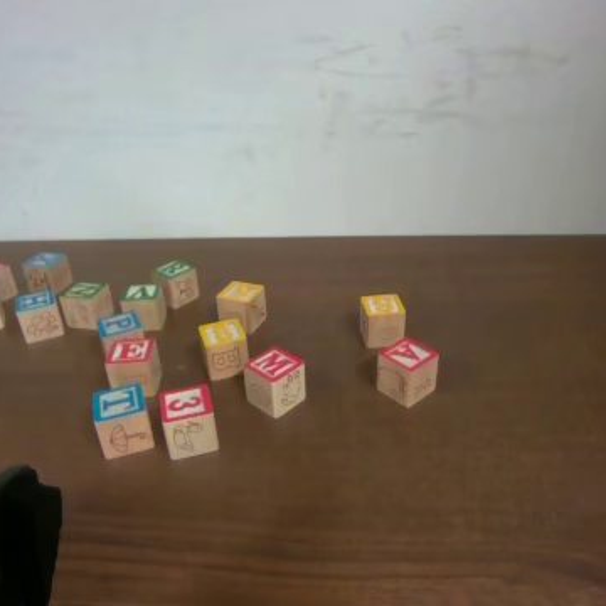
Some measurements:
(1) Which of the two gets the larger horizontal pixel coordinate, the yellow block @ [223, 334] or the pale block @ [406, 377]?
Solution: the pale block
(2) Which way does the pale block @ [406, 377] slide in the picture if it's pulled toward the yellow block @ [223, 334], right or left?
Solution: left
